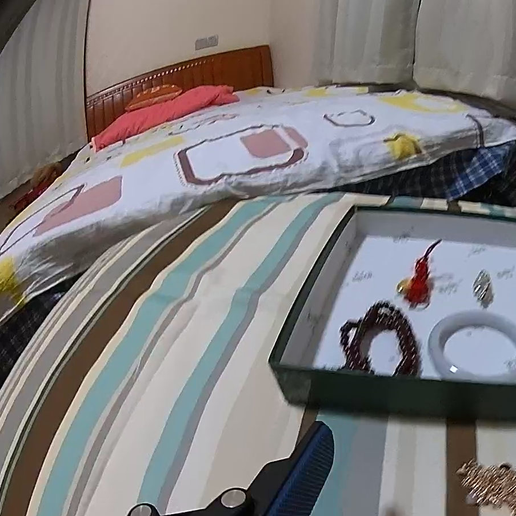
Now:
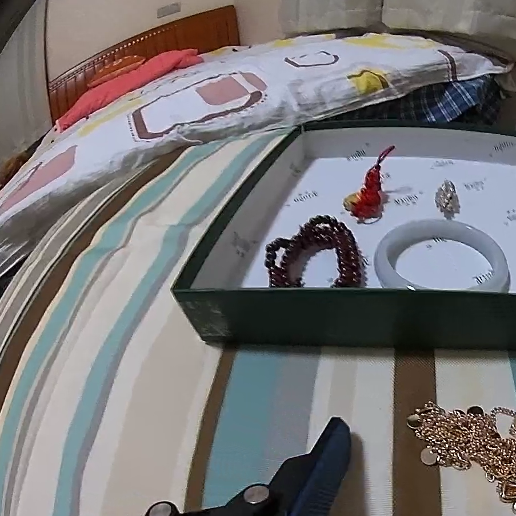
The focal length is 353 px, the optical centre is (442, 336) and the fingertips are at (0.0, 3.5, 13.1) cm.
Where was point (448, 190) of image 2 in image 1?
[485, 281]
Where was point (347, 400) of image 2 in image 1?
[410, 458]
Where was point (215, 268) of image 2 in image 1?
[296, 343]
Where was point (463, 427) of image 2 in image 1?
[497, 478]
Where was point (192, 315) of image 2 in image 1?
[283, 383]
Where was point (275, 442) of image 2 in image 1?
[351, 491]
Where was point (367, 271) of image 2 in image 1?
[421, 354]
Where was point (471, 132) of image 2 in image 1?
[502, 221]
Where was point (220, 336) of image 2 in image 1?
[304, 400]
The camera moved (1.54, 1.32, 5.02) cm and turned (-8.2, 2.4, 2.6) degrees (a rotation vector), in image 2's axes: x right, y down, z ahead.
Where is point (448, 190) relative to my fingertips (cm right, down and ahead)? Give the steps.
In image 1: (485, 281)
Lens distortion: too large to triangulate
Depth ~ 22.9 cm
Right of the camera ~ 0.4 cm
Down from the camera ~ -10.1 cm
Offset = (right, down, depth) - fingertips = (0.4, -10.1, 22.9) - (0.0, 3.5, 13.1) = (0.4, -13.6, 9.8) cm
Would closing now pinch that exact spot? no
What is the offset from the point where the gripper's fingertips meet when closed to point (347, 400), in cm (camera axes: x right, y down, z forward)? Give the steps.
In image 1: (410, 458)
Lens distortion: small
Corrected for the turn = (410, 458) rotated by (8.2, -2.4, -2.6) degrees = (401, 406)
Parallax in x = 401 - 347 = 54 px
Pixels from centre = 401 - 442 = -41 px
Depth = (focal length * move right - pixels from centre * move ahead) / parallax = (353 * 1.54 - (-41) * 5.02) / 54 = (543.62 - (-205.82)) / 54 = 749.44 / 54 = 13.9 cm
Right of the camera ~ -3.9 cm
Down from the camera ~ 2.6 cm
Offset = (right, down, depth) - fingertips = (-3.9, 2.6, 13.9) - (0.0, 3.5, 13.1) = (-3.9, -0.9, 0.8) cm
Would closing now pinch that exact spot? maybe
